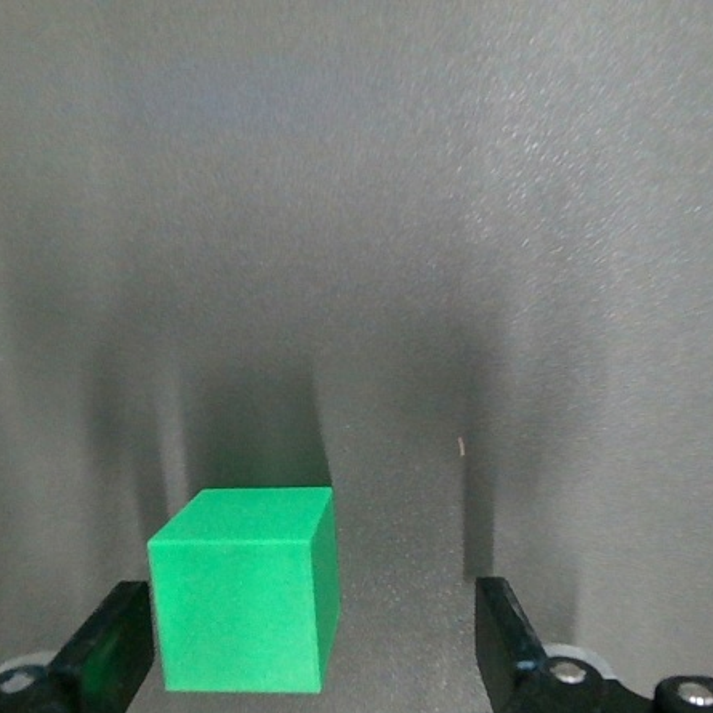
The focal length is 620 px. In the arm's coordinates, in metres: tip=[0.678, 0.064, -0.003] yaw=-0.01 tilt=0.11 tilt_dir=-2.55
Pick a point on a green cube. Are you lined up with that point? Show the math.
Green cube: at (244, 564)
Spot straight below the gripper: (315, 626)
Error right in the image ≈ -0.009 m
Error up in the image ≈ 0.031 m
Image right, in the arm's axes = (cos(yaw), sin(yaw)) = (cos(-0.01), sin(-0.01)) = (1.000, -0.010)
Image up, in the arm's axes = (-sin(yaw), cos(yaw)) = (0.010, 1.000)
Move = error right × image right + error up × image up = -0.009 × (1.000, -0.010) + 0.031 × (0.010, 1.000) = (-0.009, 0.031) m
Goal = tip + move = (0.678, 0.064) + (-0.009, 0.031) = (0.669, 0.095) m
Length of the move = √((-0.009)² + 0.031²) = 0.032 m
Lined up (within 0.02 m)? 0.032 ≥ 0.02, so no
